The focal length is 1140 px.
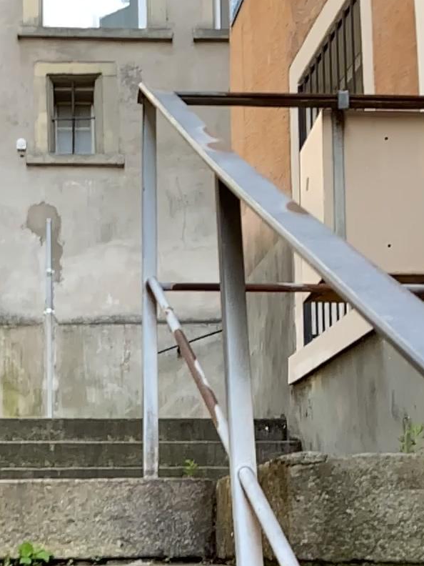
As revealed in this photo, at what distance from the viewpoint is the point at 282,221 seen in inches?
52.6

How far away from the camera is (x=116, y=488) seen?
2362mm

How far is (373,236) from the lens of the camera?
2.68 m

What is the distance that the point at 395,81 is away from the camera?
444cm

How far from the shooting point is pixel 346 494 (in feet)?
5.63

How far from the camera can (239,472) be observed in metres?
1.50

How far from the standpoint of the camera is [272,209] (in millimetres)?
1362
